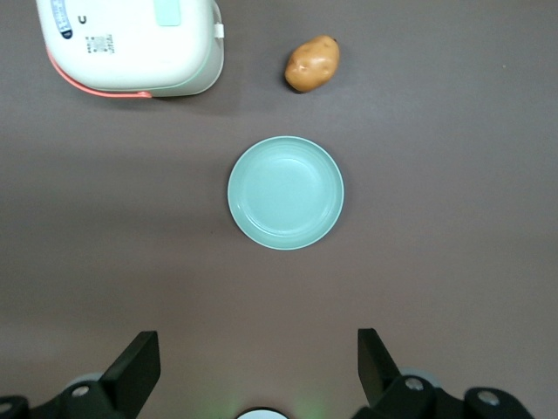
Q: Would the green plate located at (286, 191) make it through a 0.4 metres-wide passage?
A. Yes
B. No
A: A
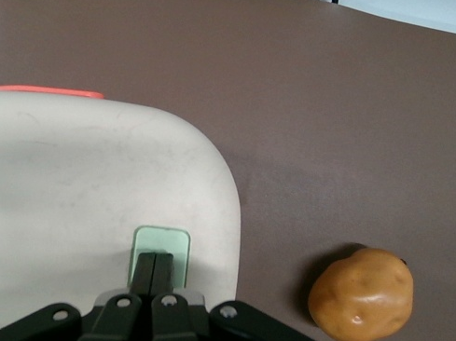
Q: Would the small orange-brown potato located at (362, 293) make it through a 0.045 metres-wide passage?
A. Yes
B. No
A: B
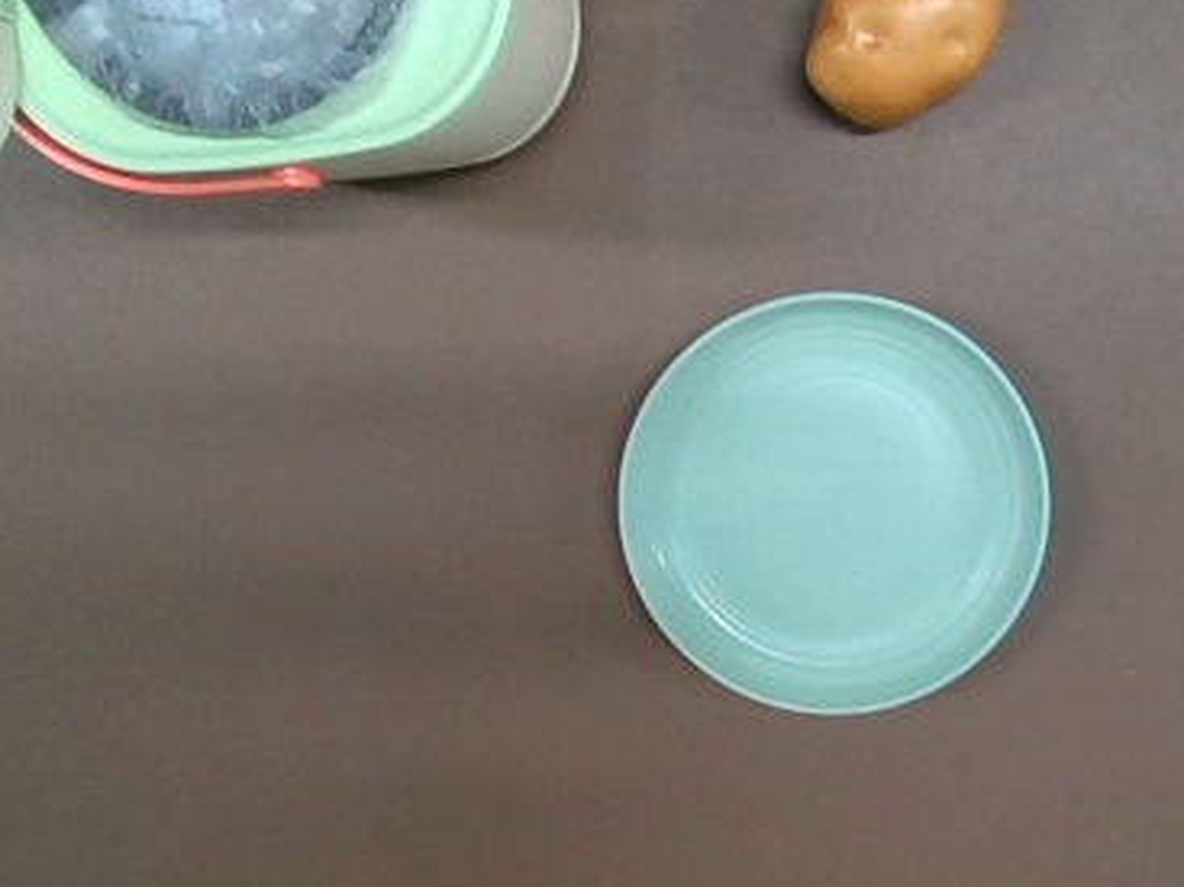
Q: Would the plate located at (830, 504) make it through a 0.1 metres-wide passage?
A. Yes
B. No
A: B
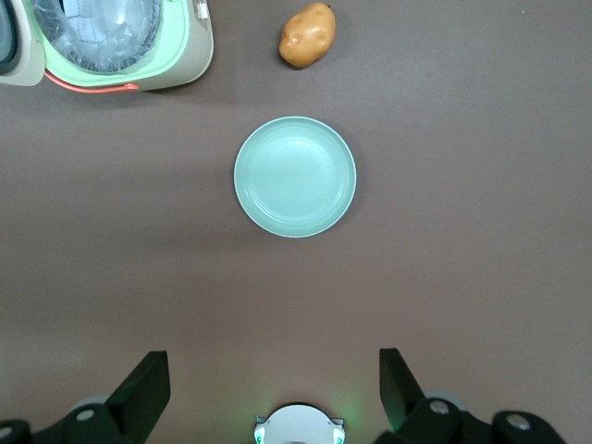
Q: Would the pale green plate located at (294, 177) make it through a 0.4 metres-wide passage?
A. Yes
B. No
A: A
